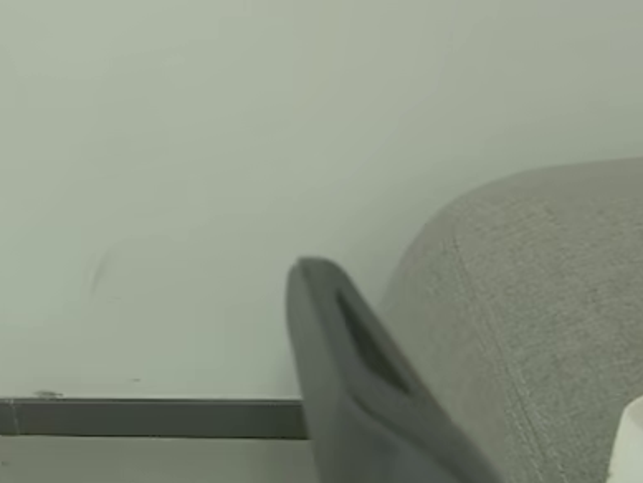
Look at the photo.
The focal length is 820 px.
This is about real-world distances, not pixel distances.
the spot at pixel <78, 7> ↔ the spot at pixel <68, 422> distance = 39.1 cm
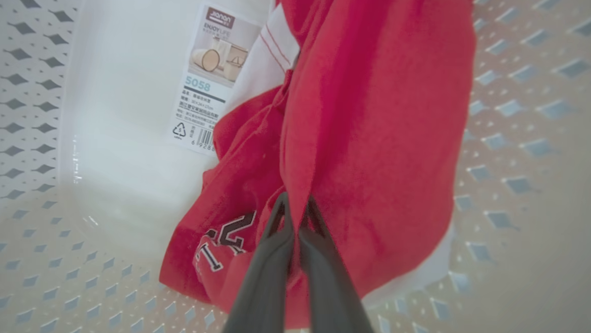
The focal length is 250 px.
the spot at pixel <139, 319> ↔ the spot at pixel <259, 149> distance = 13.2 cm
